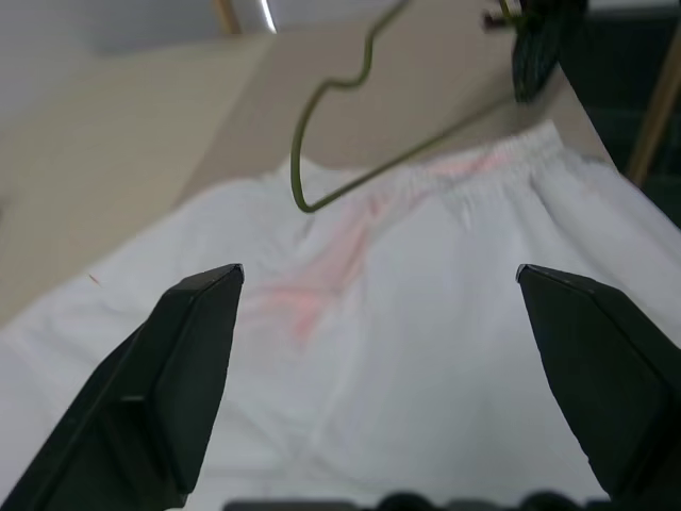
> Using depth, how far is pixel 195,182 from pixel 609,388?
Just about 19.5 inches.
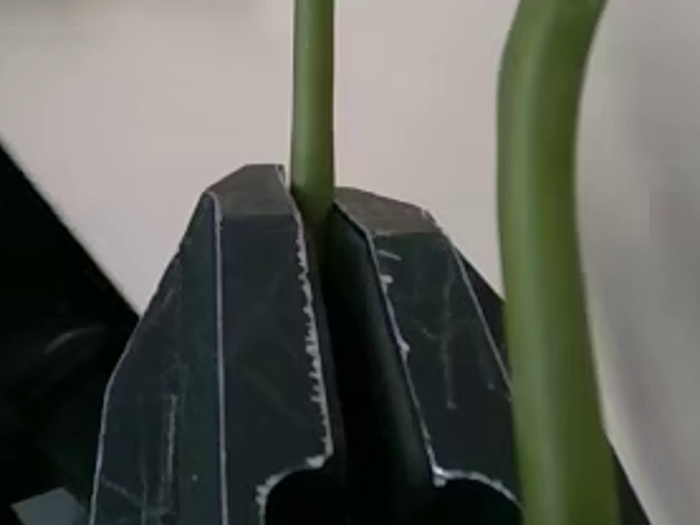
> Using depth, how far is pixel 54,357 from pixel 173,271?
Just about 12.2 inches.
